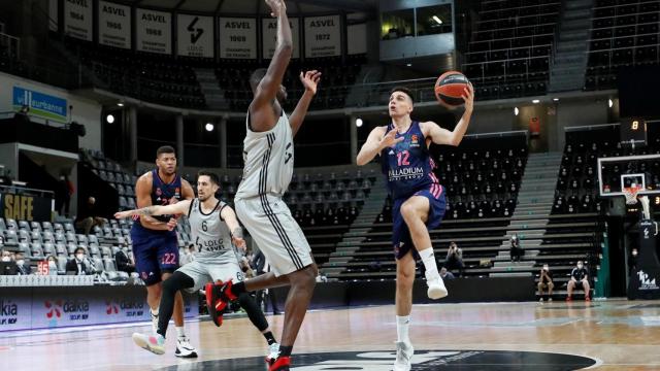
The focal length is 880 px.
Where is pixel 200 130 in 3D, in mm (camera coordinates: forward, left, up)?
(37156, 5470, 2332)

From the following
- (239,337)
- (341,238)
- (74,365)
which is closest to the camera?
(74,365)

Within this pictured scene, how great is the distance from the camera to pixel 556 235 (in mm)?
28688

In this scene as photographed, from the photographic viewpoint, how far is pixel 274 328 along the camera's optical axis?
14.0 metres

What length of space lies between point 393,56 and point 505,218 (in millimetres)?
9357

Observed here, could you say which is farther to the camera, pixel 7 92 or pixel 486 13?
pixel 486 13

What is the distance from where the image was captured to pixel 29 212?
23062 mm

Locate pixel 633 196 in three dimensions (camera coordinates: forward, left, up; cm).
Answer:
(2470, -853, -30)

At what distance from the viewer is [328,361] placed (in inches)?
279

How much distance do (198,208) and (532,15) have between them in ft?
101

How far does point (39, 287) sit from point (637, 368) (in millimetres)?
11660

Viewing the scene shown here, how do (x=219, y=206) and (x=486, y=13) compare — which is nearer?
(x=219, y=206)

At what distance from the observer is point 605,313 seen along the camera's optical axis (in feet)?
49.1

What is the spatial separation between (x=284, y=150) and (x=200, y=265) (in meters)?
2.51

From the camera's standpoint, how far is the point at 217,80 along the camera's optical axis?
36750 millimetres

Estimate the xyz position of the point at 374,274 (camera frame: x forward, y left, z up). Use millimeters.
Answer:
(29391, -1500, -2982)

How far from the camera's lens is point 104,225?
2514cm

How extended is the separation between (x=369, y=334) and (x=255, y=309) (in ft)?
13.4

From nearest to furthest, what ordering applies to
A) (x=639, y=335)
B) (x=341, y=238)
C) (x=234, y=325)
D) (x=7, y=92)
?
(x=639, y=335)
(x=234, y=325)
(x=7, y=92)
(x=341, y=238)

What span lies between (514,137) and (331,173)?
7.38 m

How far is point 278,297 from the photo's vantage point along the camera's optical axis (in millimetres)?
21516

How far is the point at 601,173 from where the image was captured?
26547 mm
